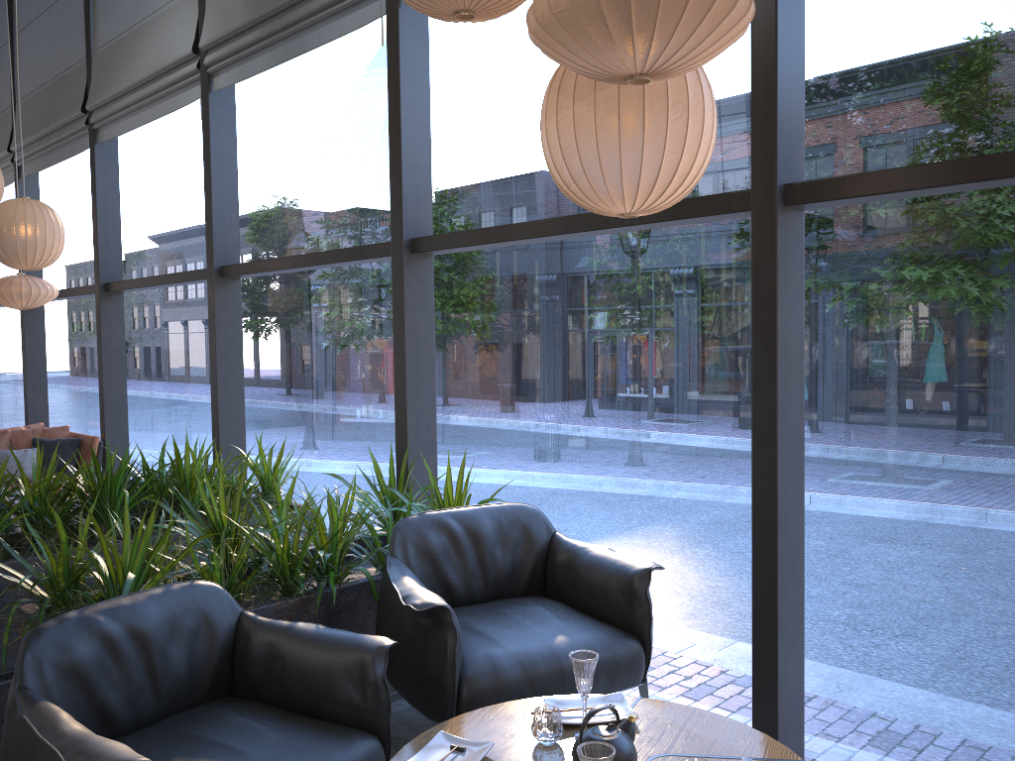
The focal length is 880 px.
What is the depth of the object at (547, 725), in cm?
237.5
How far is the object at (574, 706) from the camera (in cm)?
253.6
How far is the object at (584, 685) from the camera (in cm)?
239.7
